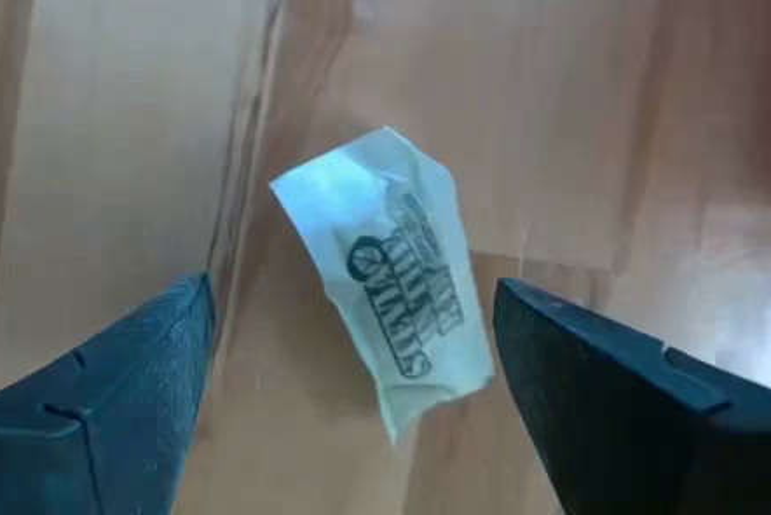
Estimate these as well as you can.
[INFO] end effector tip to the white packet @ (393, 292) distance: 0.7 centimeters
